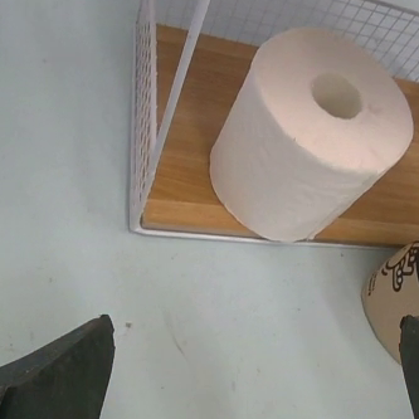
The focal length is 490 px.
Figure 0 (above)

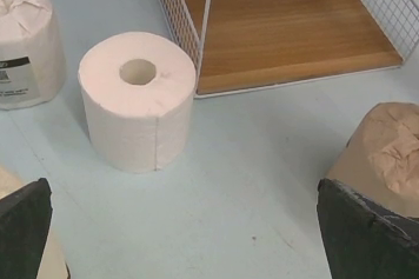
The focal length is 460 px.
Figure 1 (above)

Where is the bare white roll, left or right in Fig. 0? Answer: Right.
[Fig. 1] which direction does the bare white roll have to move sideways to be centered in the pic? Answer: Right.
